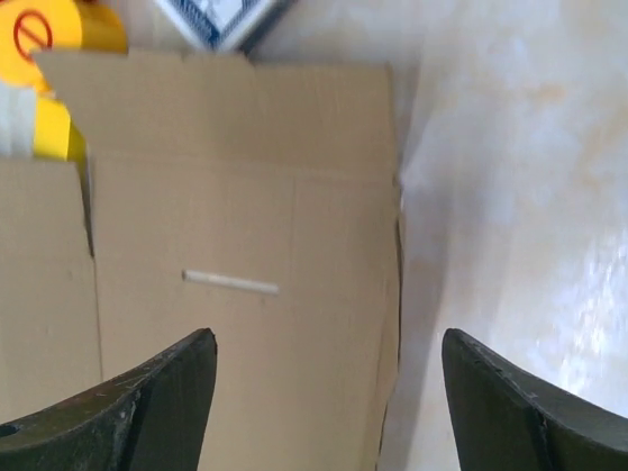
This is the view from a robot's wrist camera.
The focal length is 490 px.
1. Is the yellow block at (x=28, y=25) positioned less than 36 cm from the arm's fingertips?
yes
2. From the jaws, how far left or right is the cardboard at (x=244, y=162)?
left by 4.6 cm
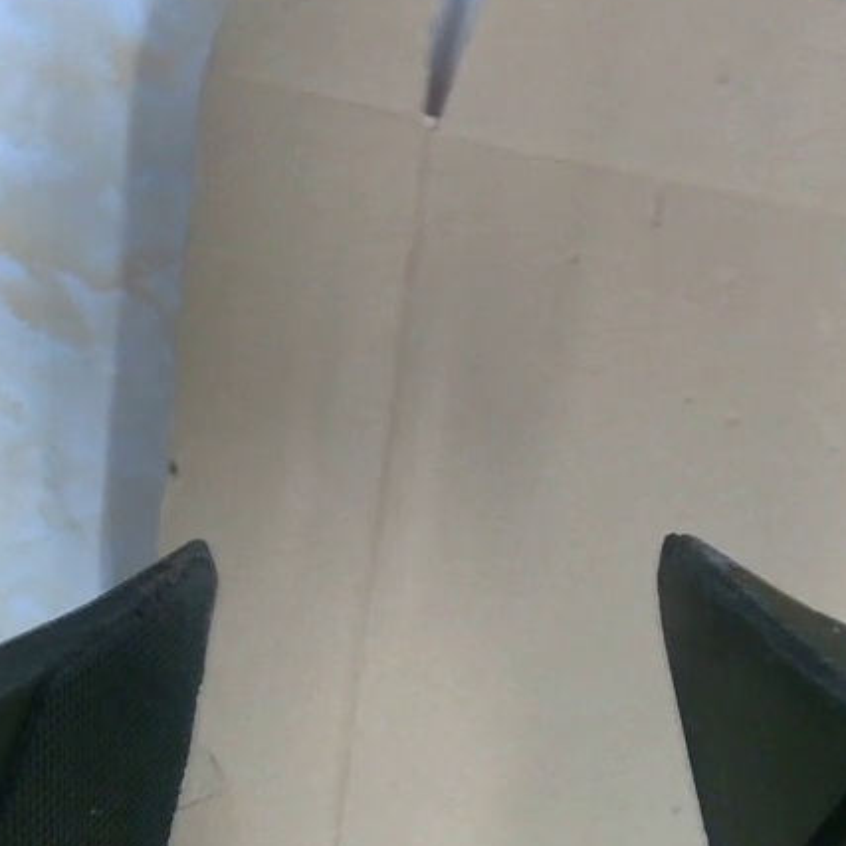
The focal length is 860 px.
3. Is the cardboard at (x=593, y=317) positioned less than 30 cm from the arm's fingertips?
yes
